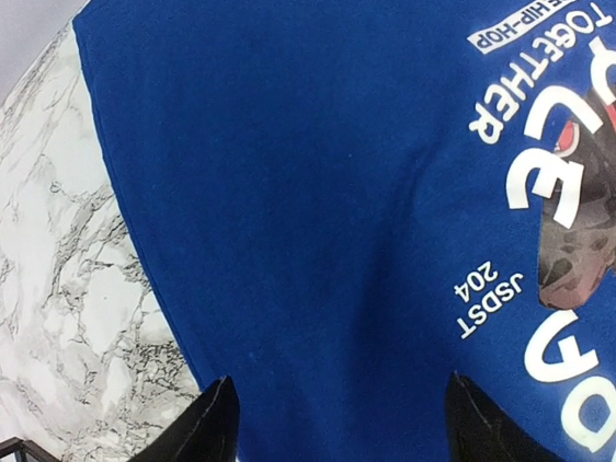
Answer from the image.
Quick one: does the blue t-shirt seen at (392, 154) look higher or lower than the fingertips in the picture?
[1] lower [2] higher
2
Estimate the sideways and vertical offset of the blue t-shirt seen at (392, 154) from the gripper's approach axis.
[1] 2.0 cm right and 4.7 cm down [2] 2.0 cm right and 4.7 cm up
2
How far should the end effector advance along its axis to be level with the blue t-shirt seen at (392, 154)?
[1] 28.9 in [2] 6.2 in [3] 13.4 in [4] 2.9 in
4
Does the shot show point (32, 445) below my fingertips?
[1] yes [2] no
1
